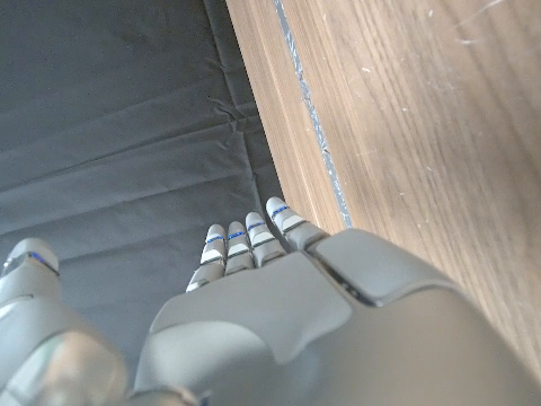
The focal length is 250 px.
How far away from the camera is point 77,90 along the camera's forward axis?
50.7 centimetres

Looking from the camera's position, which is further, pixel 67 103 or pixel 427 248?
pixel 67 103

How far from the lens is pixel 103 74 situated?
51.9 centimetres

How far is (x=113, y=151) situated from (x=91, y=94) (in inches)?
5.25

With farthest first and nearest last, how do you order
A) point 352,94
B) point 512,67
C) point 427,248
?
point 352,94, point 427,248, point 512,67

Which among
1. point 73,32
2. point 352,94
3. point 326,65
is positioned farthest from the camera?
point 73,32

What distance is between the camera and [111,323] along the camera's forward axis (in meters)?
0.47

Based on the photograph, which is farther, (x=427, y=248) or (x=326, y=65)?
(x=326, y=65)

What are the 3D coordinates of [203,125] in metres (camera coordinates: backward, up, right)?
(-0.540, 0.155, -0.150)

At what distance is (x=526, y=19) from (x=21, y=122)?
75.1cm

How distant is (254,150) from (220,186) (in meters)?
0.10

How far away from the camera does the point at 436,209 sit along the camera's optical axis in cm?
16.2

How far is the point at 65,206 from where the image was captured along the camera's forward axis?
479 mm

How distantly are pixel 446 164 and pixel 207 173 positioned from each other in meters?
0.45

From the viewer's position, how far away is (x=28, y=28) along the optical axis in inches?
19.86

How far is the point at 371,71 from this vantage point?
0.18m

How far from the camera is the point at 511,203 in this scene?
0.406 feet

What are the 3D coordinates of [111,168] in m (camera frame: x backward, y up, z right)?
(-0.501, 0.069, -0.348)

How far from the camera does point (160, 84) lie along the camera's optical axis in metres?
0.54

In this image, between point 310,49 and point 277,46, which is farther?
point 277,46

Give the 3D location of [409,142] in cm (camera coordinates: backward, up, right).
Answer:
(-16.8, 3.3, 8.1)

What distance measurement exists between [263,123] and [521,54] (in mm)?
470

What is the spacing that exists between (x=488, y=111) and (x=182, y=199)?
19.08 inches
